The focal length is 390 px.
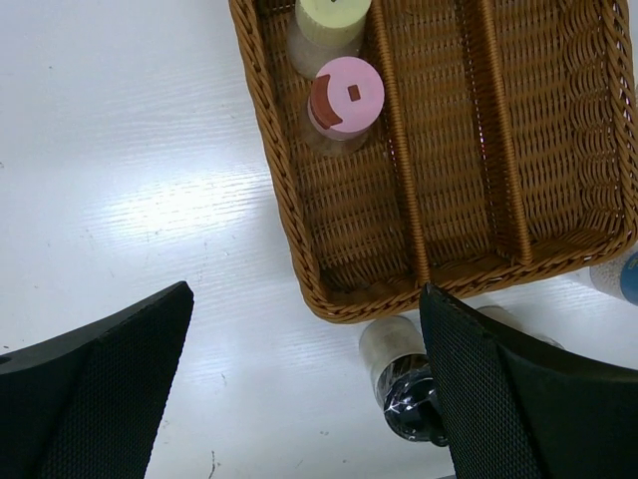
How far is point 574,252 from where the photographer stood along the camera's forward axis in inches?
12.99

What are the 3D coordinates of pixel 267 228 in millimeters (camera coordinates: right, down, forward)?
(-49, -14, 372)

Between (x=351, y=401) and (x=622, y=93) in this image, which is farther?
(x=351, y=401)

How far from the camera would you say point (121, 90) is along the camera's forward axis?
0.35m

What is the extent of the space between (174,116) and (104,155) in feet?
0.24

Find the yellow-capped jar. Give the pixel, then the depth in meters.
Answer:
[332,20], 0.239 meters

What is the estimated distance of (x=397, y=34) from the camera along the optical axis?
1.126ft

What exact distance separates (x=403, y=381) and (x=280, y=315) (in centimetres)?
14.5

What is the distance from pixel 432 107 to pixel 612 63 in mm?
140

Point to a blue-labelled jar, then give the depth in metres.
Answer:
[620, 279], 0.358 metres

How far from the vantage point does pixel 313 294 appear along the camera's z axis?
0.32m

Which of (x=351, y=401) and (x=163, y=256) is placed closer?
(x=163, y=256)

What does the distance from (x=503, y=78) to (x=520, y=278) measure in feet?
0.60

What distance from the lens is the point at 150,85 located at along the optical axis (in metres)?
0.35

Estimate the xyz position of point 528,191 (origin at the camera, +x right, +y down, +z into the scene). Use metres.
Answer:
(0.200, -0.050, 0.370)

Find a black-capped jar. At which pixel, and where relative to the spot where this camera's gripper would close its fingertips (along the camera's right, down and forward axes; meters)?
(399,374), offset (0.066, 0.081, 0.140)

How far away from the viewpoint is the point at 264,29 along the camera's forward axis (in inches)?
13.19

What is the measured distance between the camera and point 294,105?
1.142 ft

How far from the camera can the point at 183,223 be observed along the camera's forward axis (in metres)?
0.37

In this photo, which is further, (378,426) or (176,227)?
(378,426)
